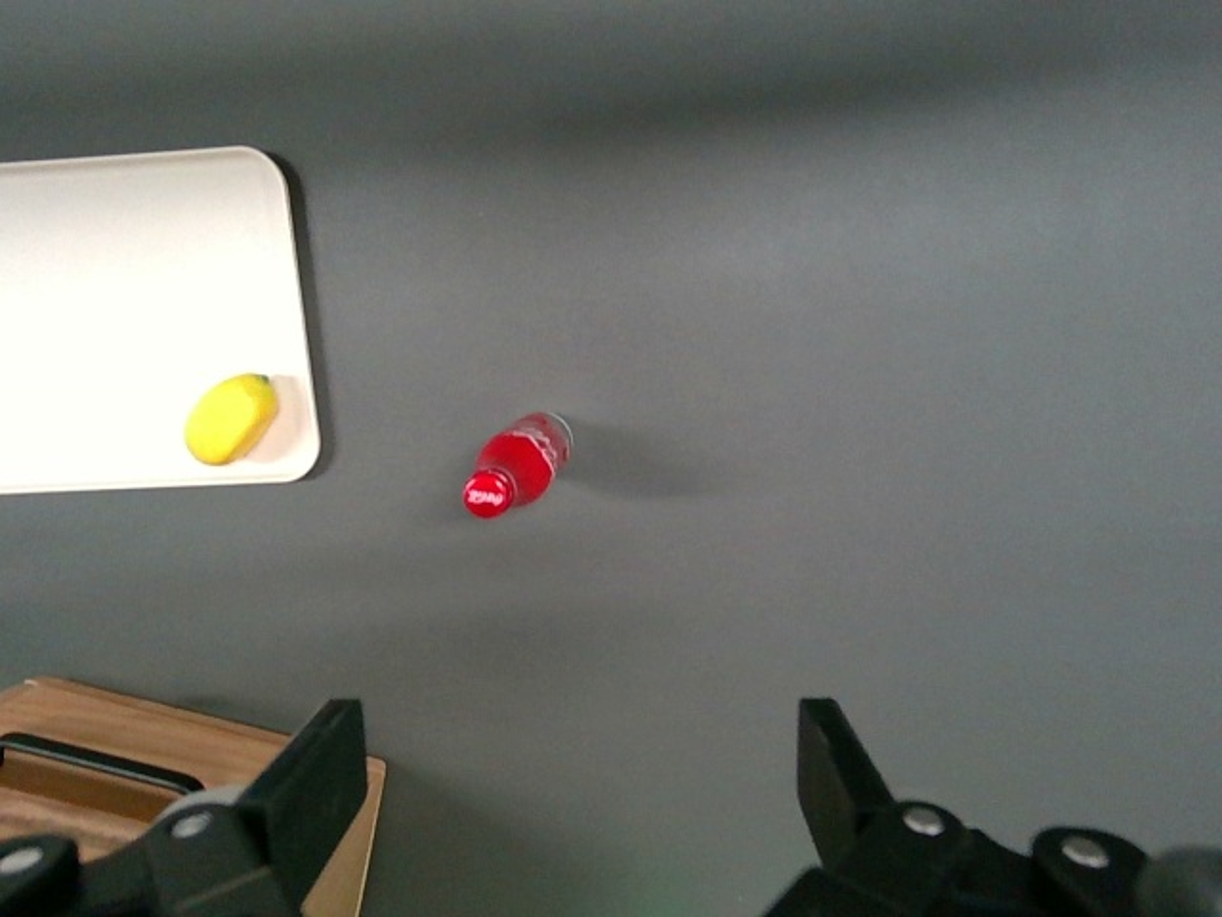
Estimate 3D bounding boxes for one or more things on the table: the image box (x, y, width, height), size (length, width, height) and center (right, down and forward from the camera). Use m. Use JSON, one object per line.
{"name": "red bottle", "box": [464, 413, 109, 105], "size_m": [0.045, 0.043, 0.185], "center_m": [-0.057, -0.004, 0.517]}

